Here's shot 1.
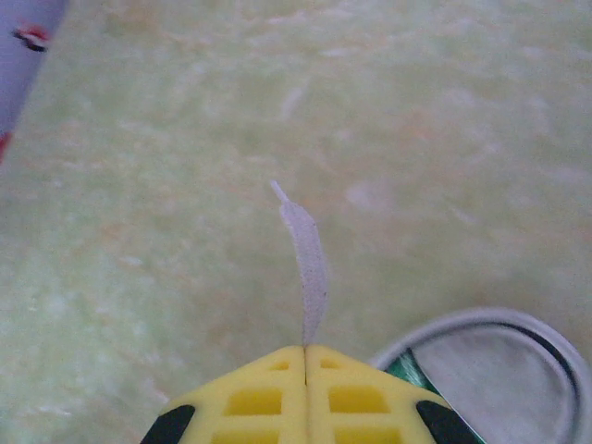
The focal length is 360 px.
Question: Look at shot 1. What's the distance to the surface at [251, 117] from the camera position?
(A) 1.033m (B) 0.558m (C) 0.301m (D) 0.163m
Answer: C

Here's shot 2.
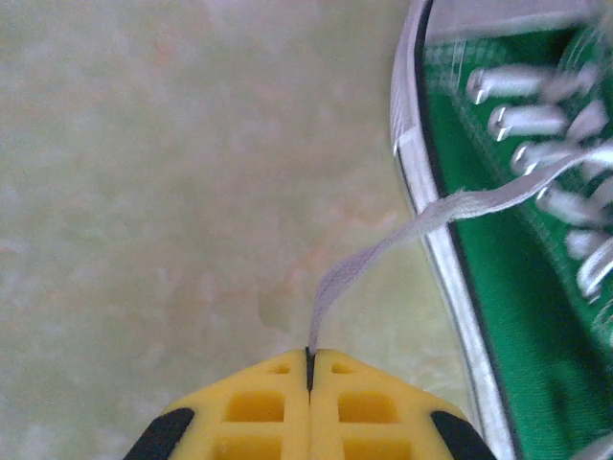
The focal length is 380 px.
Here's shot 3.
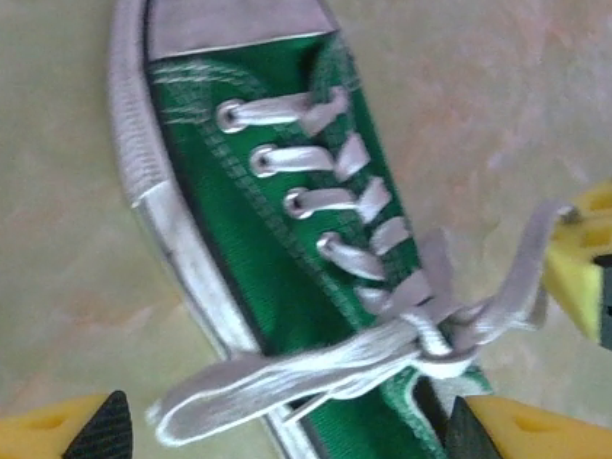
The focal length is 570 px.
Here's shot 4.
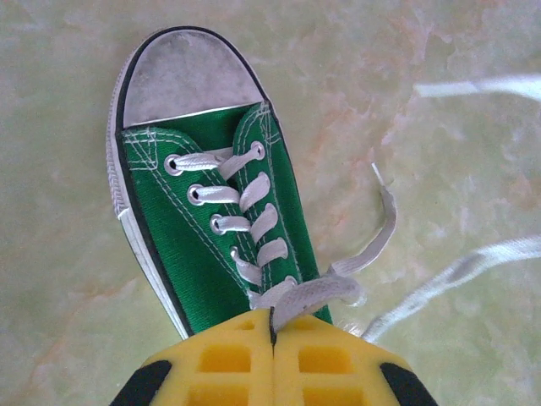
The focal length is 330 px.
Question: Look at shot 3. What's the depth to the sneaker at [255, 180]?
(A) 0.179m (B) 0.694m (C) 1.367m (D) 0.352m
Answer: A

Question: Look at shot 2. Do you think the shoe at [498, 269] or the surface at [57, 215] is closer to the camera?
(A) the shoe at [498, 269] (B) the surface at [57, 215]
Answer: A

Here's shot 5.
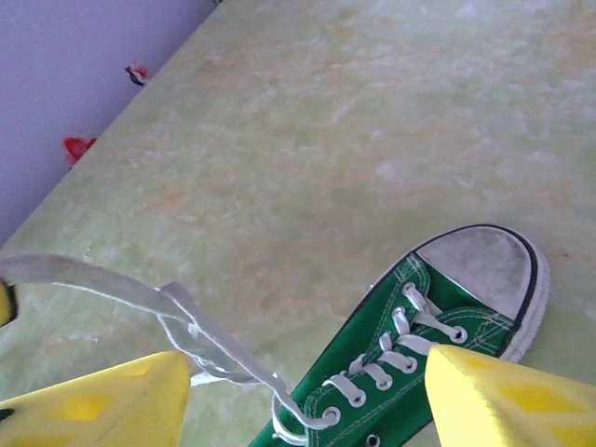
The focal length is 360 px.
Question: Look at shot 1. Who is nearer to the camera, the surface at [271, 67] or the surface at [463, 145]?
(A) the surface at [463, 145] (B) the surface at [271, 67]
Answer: A

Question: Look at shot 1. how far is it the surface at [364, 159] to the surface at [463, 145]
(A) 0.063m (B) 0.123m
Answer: A

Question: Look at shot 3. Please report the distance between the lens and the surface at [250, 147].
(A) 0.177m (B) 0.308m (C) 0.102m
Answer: A

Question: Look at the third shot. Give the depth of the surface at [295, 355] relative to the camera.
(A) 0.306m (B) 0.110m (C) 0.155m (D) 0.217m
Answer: C

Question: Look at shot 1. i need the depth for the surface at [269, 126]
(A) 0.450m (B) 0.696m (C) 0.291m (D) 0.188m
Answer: C

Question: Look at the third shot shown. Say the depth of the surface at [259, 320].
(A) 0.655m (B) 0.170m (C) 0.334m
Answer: B

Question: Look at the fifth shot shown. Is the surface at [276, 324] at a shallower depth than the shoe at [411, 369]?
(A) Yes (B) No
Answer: B

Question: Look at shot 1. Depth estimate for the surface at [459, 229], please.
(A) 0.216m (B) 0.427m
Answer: A

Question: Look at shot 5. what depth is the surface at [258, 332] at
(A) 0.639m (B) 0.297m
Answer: B

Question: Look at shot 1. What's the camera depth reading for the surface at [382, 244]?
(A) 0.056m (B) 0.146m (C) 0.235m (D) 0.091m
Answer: C

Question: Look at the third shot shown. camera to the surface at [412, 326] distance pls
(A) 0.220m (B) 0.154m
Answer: B

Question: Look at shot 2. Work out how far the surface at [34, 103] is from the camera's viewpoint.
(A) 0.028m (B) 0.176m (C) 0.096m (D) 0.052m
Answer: B

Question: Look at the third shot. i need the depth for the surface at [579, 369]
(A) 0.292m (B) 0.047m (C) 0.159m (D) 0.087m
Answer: A

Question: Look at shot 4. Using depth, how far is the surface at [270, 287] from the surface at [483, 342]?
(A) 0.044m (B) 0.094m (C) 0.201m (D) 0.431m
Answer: C

